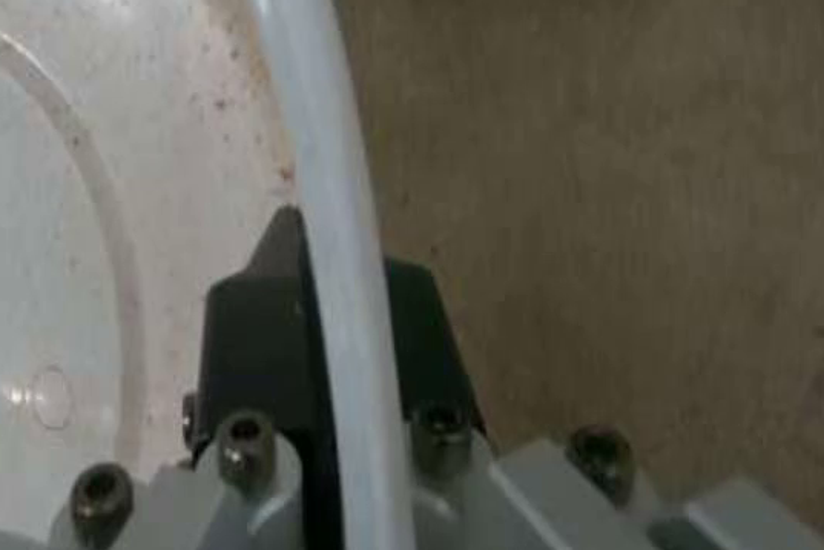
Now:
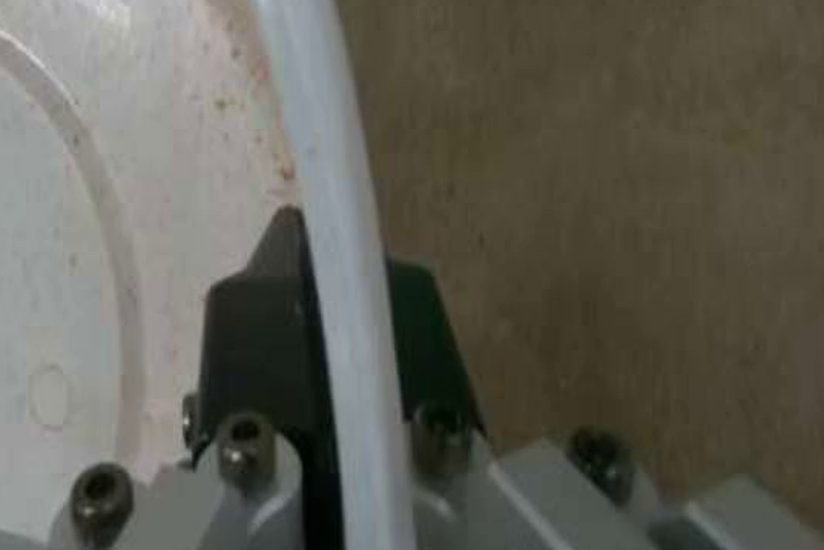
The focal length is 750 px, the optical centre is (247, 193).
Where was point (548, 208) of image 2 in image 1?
[500, 221]
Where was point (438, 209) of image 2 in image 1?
[392, 219]
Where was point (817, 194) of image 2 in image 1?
[760, 216]
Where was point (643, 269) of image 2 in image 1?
[591, 285]
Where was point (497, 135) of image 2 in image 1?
[452, 148]
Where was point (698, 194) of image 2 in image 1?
[646, 212]
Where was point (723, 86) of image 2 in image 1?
[672, 106]
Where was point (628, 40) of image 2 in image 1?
[580, 58]
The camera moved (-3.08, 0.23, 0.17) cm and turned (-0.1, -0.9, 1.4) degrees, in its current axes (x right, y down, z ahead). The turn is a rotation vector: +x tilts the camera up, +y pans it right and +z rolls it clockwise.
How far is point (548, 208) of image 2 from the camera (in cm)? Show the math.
Match in image 1: (500, 221)
Lens distortion: small
Corrected for the turn = (500, 221) rotated by (0.1, 0.9, -1.4) degrees = (514, 213)
Disparity in x = 514 − 548 = -34 px
Pixels from centre = 514 − 247 = 267 px
Depth = (focal length × move right − pixels from centre × move ahead) ÷ disparity = (750 × (-3.08) − 267 × 0.17) ÷ (-34) = (-2310 − 45.39) ÷ (-34) = -2355.39 ÷ (-34) = 69.3 cm
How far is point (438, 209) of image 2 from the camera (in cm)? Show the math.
Match in image 1: (392, 219)
Lens distortion: small
Corrected for the turn = (392, 219) rotated by (0.1, 0.9, -1.4) degrees = (405, 214)
Disparity in x = 405 − 438 = -33 px
Pixels from centre = 405 − 247 = 158 px
Depth = (focal length × move right − pixels from centre × move ahead) ÷ disparity = (750 × (-3.08) − 158 × 0.17) ÷ (-33) = (-2310 − 26.86) ÷ (-33) = -2336.86 ÷ (-33) = 70.8 cm
